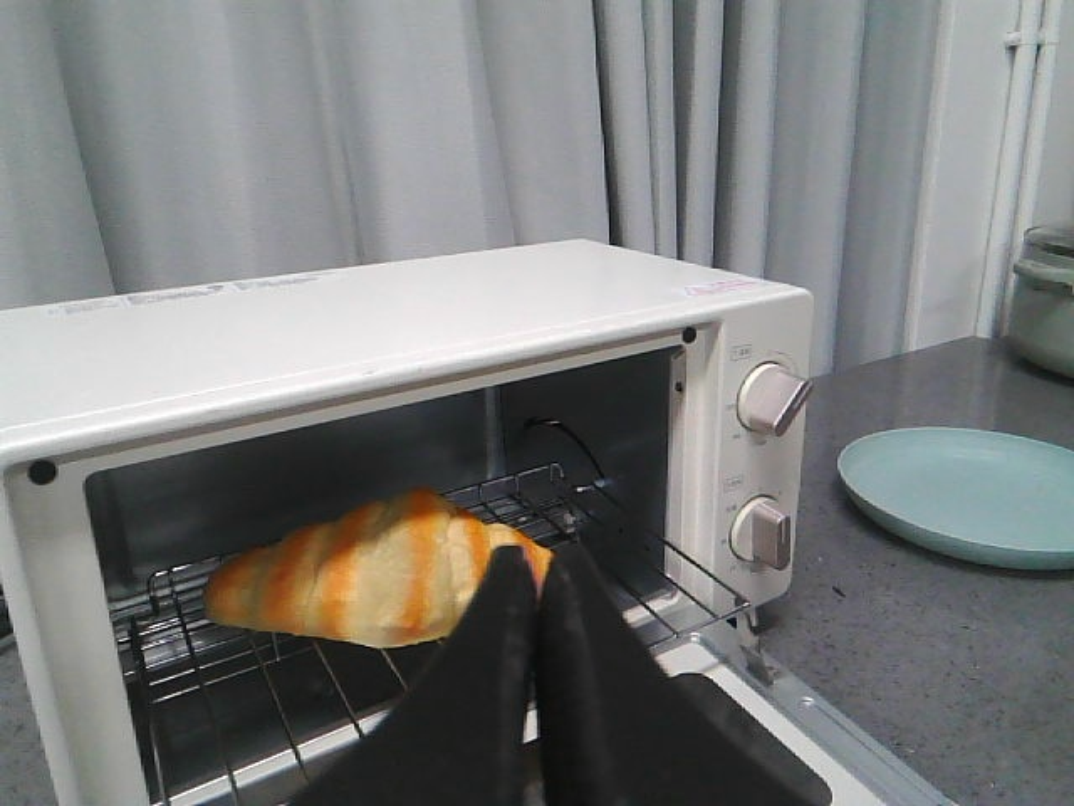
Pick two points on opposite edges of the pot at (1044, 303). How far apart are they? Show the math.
Actual size ≈ 14.8 cm
Edges: (1039, 227), (1039, 366)
Size in the image = 366 - 227 = 139 px
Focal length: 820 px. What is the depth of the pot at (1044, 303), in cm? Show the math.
Depth = focal length · actual size / size in the image = 820 · 14.8 / 139 = 87.3 cm
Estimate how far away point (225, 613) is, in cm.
36.5
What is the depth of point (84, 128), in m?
0.558
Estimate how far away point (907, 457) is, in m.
0.655
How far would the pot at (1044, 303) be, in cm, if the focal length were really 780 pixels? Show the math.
Depth = focal length · actual size / size in the image = 780 · 14.8 / 139 = 83.1 cm
